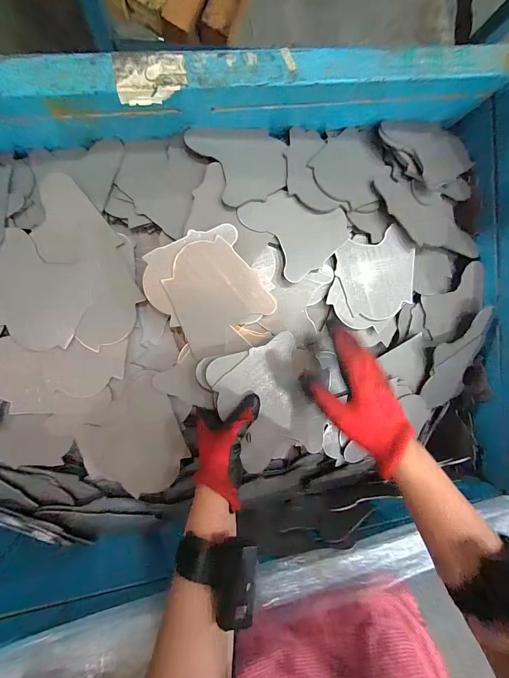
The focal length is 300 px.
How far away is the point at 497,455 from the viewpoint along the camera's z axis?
1.731 ft

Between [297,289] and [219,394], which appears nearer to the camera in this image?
[219,394]

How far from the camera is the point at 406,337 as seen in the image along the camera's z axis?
0.485 meters

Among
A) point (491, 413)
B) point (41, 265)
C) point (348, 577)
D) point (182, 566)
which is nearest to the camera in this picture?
point (182, 566)

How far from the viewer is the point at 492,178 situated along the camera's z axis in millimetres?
472

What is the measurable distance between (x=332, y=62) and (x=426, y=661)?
78.3 centimetres

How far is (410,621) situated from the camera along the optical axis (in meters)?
0.428

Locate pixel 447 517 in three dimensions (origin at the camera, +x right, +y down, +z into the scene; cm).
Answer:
(17.9, 16.5, 28.0)

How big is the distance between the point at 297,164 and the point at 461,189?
288mm

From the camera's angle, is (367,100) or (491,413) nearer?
(367,100)

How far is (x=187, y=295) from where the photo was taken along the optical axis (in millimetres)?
398

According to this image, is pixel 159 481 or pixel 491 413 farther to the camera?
pixel 491 413

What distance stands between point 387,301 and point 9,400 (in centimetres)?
54.1

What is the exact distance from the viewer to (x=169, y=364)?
1.357 feet

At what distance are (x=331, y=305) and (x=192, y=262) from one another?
0.209m

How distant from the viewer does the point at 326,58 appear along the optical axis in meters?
0.373

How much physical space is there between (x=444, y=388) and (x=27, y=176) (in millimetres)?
705

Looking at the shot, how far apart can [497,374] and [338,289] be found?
32.2 centimetres

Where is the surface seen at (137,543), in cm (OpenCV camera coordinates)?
(-20.3, 35.6, 52.6)

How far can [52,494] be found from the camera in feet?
1.492

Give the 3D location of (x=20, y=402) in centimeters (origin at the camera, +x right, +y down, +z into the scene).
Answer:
(-30.3, 8.3, 39.3)

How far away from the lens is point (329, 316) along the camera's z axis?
45.1 centimetres

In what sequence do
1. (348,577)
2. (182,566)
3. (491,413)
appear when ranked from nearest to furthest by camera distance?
1. (182,566)
2. (348,577)
3. (491,413)
